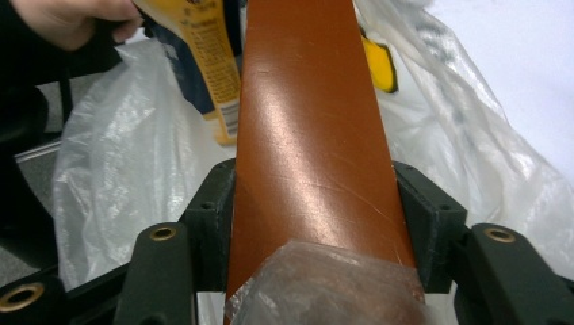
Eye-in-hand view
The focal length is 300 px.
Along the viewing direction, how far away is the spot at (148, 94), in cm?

24.7

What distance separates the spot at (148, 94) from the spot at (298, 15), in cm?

15.4

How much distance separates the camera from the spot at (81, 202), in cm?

19.9

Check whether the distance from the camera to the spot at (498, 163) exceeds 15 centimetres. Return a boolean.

true

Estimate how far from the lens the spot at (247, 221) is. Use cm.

8.3

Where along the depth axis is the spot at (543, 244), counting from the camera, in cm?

16.4

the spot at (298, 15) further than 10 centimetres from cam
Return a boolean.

true

